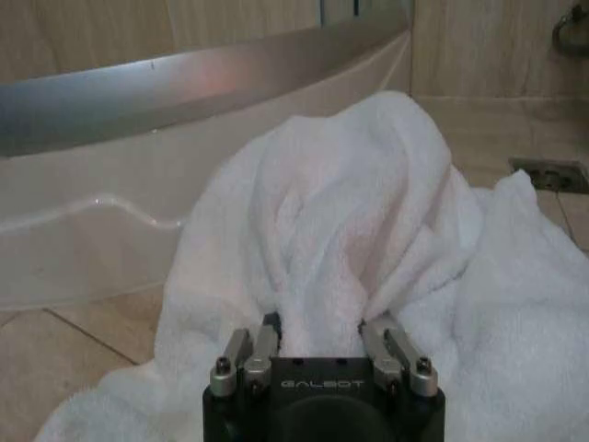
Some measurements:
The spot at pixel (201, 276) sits 22 cm from the camera.
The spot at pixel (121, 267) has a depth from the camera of 30 cm.
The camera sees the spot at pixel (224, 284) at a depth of 22 cm.
